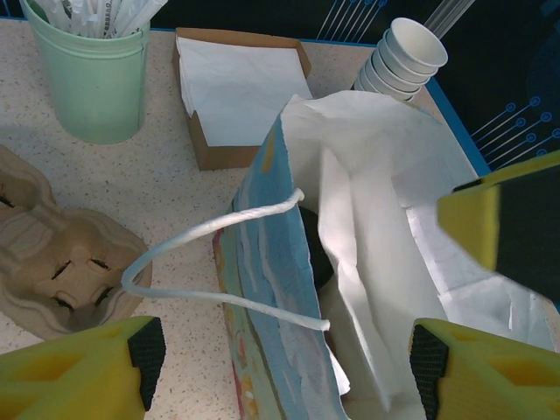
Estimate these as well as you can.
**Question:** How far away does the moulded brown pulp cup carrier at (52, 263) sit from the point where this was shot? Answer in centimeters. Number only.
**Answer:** 30.3

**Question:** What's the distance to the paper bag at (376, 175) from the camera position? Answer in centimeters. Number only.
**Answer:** 29.3

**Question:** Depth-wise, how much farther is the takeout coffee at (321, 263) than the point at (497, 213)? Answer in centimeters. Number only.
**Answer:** 18.3

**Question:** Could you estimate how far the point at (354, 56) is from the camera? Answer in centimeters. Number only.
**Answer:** 71.1

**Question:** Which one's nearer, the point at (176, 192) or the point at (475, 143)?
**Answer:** point at (176, 192)

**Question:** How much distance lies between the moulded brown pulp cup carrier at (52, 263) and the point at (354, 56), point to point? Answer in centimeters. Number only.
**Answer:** 65.9

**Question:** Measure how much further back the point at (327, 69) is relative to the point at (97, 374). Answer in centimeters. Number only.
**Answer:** 59.5

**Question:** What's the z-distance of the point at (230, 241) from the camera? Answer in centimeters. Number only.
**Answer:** 33.8

